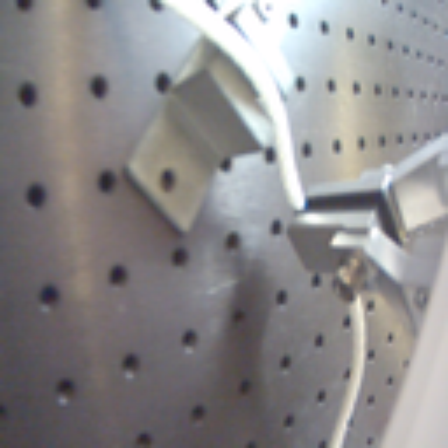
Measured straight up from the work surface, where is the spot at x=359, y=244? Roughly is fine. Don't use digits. six centimetres
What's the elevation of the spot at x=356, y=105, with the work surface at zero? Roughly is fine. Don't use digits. zero centimetres
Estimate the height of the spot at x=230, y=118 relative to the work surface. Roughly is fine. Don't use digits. two centimetres
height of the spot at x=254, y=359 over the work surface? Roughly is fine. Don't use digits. zero centimetres
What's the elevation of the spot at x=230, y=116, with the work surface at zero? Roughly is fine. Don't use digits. two centimetres
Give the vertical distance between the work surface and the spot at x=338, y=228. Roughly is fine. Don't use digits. five centimetres
